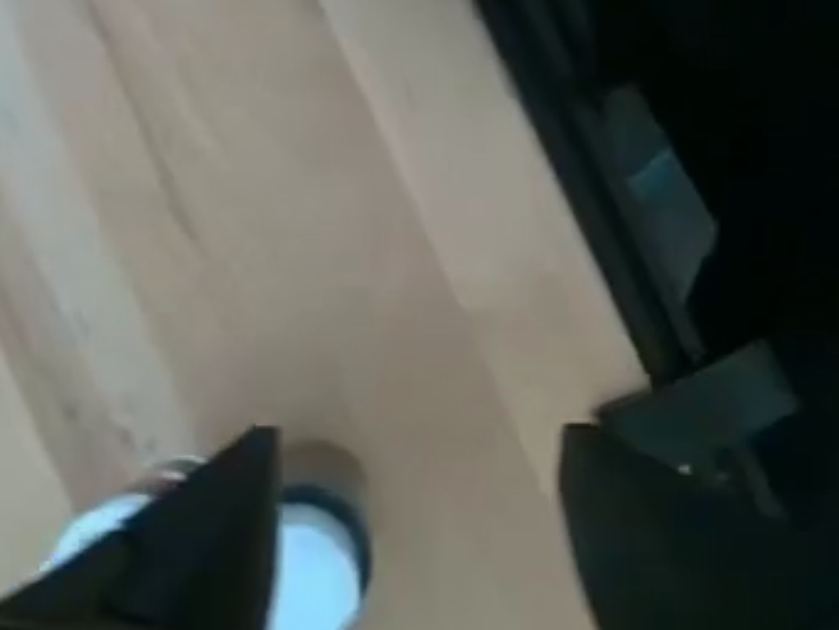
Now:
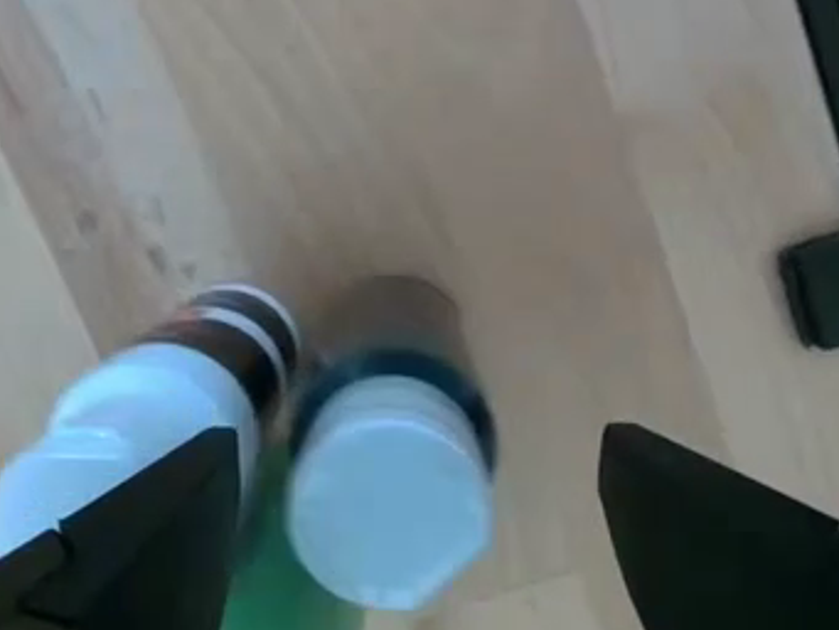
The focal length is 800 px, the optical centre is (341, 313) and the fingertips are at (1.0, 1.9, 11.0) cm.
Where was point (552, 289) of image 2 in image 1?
[428, 444]
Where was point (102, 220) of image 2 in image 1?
[82, 411]
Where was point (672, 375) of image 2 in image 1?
[529, 507]
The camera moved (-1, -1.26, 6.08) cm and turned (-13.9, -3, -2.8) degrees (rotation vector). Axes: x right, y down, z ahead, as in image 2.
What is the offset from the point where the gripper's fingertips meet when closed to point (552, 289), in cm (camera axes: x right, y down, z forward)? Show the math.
In image 1: (428, 444)
Lens distortion: small
Corrected for the turn = (428, 444) rotated by (13.9, 3, 2.8) degrees = (468, 254)
Shift in x = 468 - 552 = -84 px
Pixels from centre = 468 - 341 = 127 px
Depth = (focal length · move right - pixels from centre · move ahead) / shift = (800 · (-1) - 127 · 6.08) / (-84) = (-800 - 772.16) / (-84) = -1572.16 / (-84) = 18.7 cm
Right of the camera = (x - centre x) · depth / focal length = (552 - 341) · 18.7 / 800 = 4.9 cm
Down from the camera = (y - centre y) · depth / focal length = (289 - 313) · 18.7 / 800 = -0.6 cm
From the fingertips = (right, down, depth) - fingertips = (4.9, -0.6, 18.7) - (1.0, 1.9, 11.0) = (3.9, -2.5, 7.7) cm
Would the fingertips close on that exact spot? no
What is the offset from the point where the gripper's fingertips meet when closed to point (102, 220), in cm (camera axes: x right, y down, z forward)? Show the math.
In image 1: (82, 411)
Lens distortion: small
Corrected for the turn = (82, 411) rotated by (13.9, 3, 2.8) degrees = (128, 204)
Shift in x = 128 - 102 = 26 px
Pixels from centre = 128 - 341 = -213 px
Depth = (focal length · move right - pixels from centre · move ahead) / shift = (800 · (-1) - (-213) · 6.08) / 26 = (-800 - (-1295.04)) / 26 = 495.04 / 26 = 19.0 cm
Right of the camera = (x - centre x) · depth / focal length = (102 - 341) · 19.0 / 800 = -5.7 cm
Down from the camera = (y - centre y) · depth / focal length = (220 - 313) · 19.0 / 800 = -2.2 cm
From the fingertips = (right, down, depth) - fingertips = (-5.7, -2.2, 19.0) - (1.0, 1.9, 11.0) = (-6.7, -4.1, 8.0) cm
Would the fingertips close on that exact spot? no
